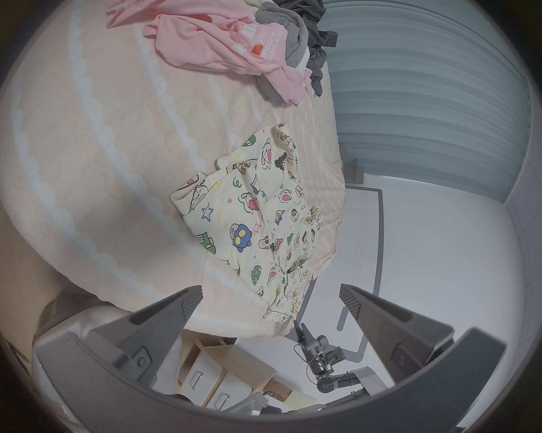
Let me know the depth of the spot at pixel [182, 122]. Measure in cm.
14 centimeters
Work out how much farther the spot at pixel [318, 237] lies from the camera than the spot at pixel [306, 104] does. Measure in cm.
23 centimeters
The spot at pixel [167, 189] is how far from the spot at pixel [306, 104] (cm)?
53 centimeters
I wonder if the spot at pixel [167, 189] is further away from the camera than the spot at pixel [241, 161].
no
Measured from the camera, is the spot at pixel [329, 250] farther than the spot at pixel [220, 246]?
yes
Give me the direct distance from the spot at pixel [329, 250] to the spot at pixel [318, 237]. Measure in cm.
14 centimeters
